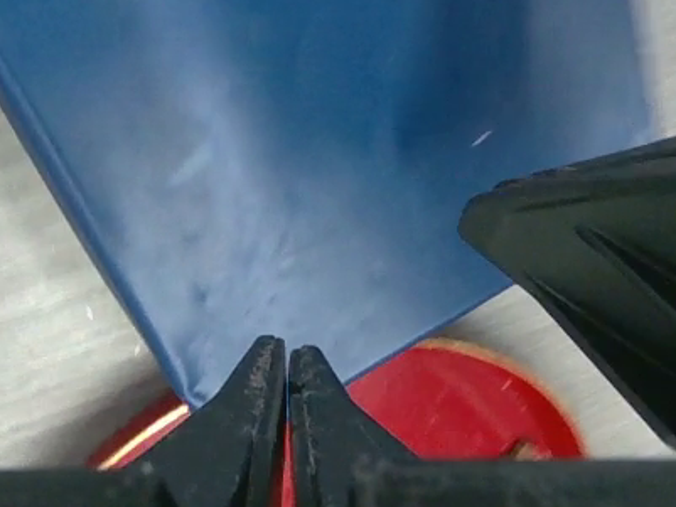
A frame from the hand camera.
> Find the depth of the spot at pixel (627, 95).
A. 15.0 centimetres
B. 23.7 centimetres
B
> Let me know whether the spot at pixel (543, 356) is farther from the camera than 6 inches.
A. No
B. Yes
B
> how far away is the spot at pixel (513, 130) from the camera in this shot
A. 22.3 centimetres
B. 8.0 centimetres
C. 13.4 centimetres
A
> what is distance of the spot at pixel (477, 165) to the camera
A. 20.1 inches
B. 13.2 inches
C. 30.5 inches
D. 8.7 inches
D
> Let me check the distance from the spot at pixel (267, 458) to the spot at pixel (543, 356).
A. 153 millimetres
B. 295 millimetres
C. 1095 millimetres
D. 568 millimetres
B
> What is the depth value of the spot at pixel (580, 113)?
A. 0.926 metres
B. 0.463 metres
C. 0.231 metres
C
